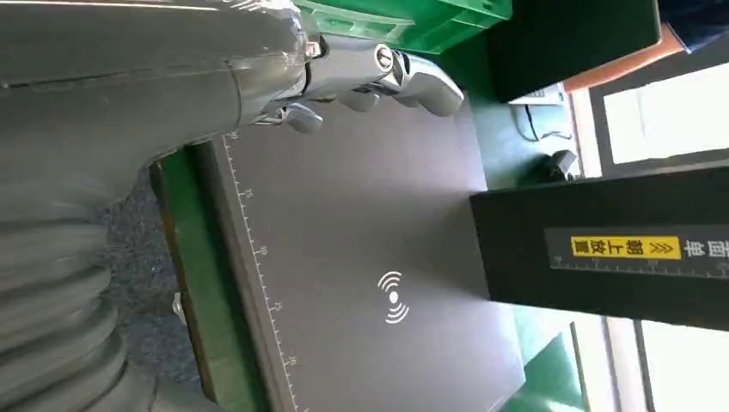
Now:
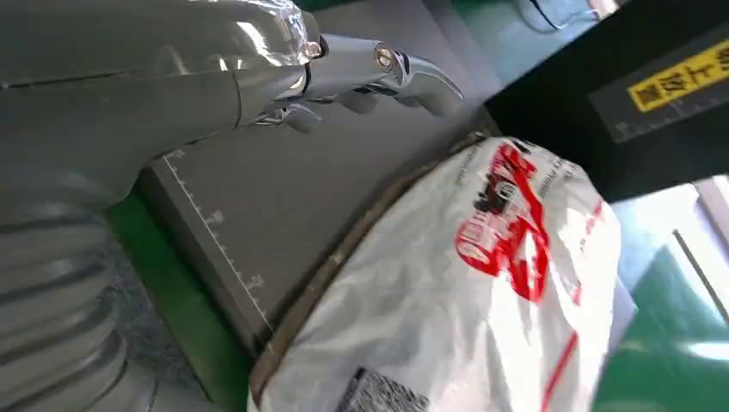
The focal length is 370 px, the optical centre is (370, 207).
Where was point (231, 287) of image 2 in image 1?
[260, 306]
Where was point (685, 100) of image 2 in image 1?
[600, 260]
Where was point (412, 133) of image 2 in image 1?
[413, 210]
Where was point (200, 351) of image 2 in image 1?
[217, 346]
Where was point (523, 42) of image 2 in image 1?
[511, 145]
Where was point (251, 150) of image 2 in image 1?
[300, 201]
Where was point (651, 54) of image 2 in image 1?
[592, 222]
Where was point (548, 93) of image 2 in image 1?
[518, 212]
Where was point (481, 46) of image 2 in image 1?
[480, 144]
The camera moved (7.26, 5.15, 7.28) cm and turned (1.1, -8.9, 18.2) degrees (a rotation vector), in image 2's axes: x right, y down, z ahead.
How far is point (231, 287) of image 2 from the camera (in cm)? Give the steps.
Match in image 1: (260, 306)
Lens distortion: small
Without the rotation = (260, 306) rotated by (-1.1, 8.9, -18.2) degrees = (355, 331)
Disparity in x = 355 − 231 = 124 px
Pixels from centre = 355 − 370 = -15 px
Depth = (focal length × move right − pixels from centre × move ahead) / disparity = (370 × 7.26 − (-15) × 7.28) / 124 = (2686.2 − (-109.2)) / 124 = 2795.4 / 124 = 22.5 cm
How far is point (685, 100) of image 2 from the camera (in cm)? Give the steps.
Match in image 1: (600, 260)
Lens distortion: small
Without the rotation = (600, 260) rotated by (-1.1, 8.9, -18.2) degrees = (696, 180)
Disparity in y = 180 − 100 = 80 px
Pixels from centre = 180 − 207 = -27 px
Depth = (focal length × move down − pixels from centre × move ahead) / disparity = (370 × 5.15 − (-27) × 7.28) / 80 = (1905.5 − (-196.56)) / 80 = 2102.06 / 80 = 26.3 cm
